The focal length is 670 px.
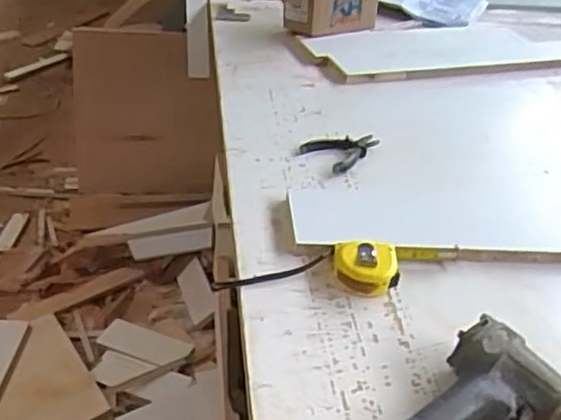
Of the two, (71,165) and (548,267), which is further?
(71,165)

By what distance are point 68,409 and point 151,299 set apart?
0.407 m

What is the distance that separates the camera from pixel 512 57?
1.294m

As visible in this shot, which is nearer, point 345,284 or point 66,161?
point 345,284

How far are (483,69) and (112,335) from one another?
1.044 meters

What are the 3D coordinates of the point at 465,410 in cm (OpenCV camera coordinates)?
(15.2, 16.5, 56.0)

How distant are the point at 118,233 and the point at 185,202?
0.907 ft

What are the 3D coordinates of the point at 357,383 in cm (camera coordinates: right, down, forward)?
(6.9, 15.8, 61.6)

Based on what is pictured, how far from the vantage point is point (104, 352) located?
5.195 ft

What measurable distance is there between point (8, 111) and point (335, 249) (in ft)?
7.145

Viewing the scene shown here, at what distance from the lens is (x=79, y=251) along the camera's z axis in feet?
6.051

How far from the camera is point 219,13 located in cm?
133.7

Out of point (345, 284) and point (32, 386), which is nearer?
point (345, 284)

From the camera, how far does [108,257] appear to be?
1847mm

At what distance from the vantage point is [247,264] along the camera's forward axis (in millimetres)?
744

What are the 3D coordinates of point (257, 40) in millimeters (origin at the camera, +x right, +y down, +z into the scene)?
(-43, -323, 1288)

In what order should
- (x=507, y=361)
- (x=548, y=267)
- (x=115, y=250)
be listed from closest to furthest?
(x=507, y=361) < (x=548, y=267) < (x=115, y=250)

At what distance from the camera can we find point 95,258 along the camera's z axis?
1.847 meters

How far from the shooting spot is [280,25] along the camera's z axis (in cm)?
131.8

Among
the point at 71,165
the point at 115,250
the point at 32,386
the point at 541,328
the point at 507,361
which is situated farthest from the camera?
the point at 71,165

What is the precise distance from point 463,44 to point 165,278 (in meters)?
0.991

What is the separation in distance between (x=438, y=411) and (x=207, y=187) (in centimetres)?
158.8

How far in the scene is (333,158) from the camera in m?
0.928
